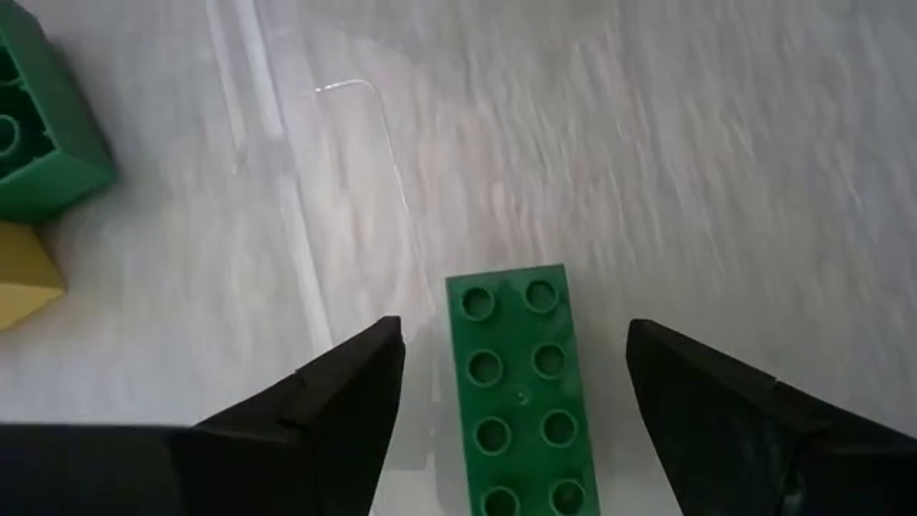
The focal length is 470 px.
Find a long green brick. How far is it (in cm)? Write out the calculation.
Pixel: (516, 394)
Endpoints: (459, 402), (582, 389)
Size in the image = √((582 - 459)² + (402 - 389)²) = 124 px
Actual size ≈ 3.1 cm
Depth = focal length × actual size / size in the image = 470 × 3.1 / 124 = 11.8 cm
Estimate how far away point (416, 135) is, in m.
0.149
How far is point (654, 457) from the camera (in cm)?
13.1
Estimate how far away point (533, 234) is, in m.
0.143
